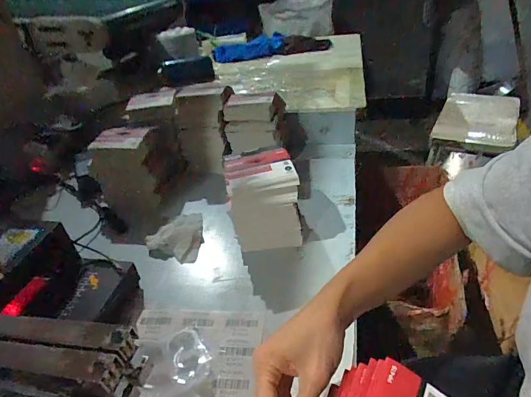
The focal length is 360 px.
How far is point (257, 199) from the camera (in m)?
0.539
